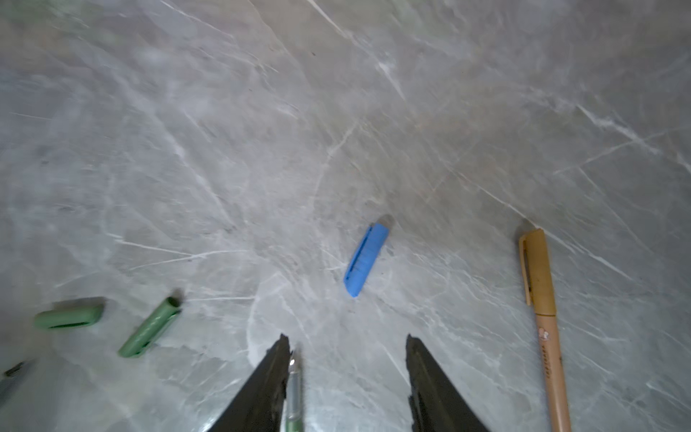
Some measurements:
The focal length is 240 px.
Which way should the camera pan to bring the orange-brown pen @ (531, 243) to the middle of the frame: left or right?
right
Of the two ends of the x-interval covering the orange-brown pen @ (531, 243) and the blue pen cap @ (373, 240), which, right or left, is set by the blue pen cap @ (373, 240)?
left
